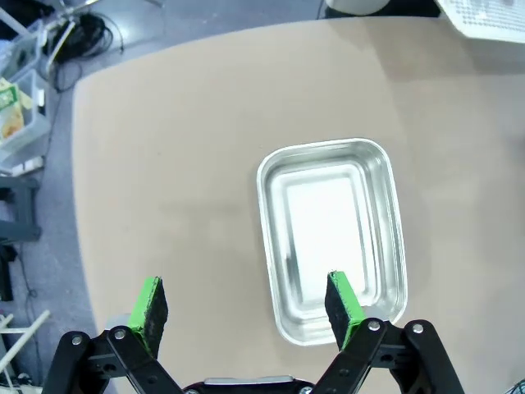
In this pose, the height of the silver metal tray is 4.6 centimetres.
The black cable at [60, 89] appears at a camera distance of 130.2 centimetres.
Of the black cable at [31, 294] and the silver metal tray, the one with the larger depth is the black cable.
